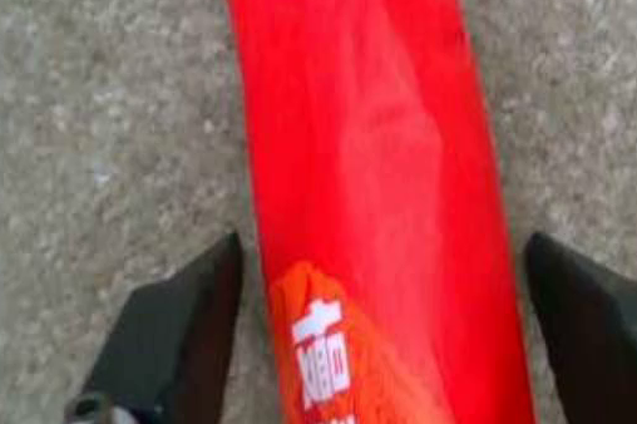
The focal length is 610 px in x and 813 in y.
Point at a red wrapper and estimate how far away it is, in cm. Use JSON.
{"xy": [379, 203], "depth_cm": 10.4}
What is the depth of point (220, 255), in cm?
12.0
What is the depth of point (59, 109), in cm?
14.3
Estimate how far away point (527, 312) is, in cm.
12.9
